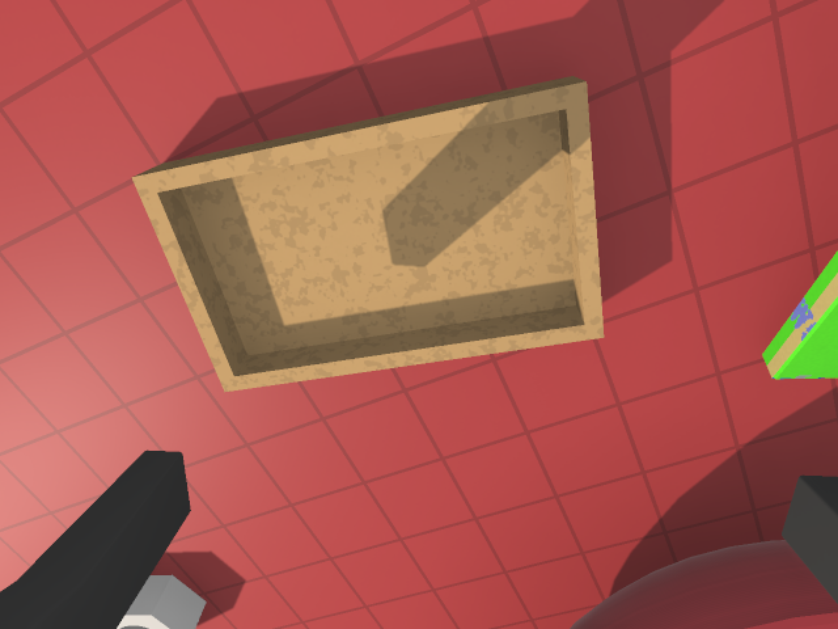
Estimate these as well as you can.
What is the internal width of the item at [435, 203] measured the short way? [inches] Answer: 1.6
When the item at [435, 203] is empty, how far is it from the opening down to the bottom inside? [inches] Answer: 0.3
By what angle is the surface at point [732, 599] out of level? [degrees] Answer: 74
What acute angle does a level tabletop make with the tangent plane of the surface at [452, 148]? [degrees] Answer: 0
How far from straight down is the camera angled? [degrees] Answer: 27
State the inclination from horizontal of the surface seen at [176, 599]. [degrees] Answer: 90
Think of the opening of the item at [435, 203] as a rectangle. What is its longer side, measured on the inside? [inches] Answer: 3.0
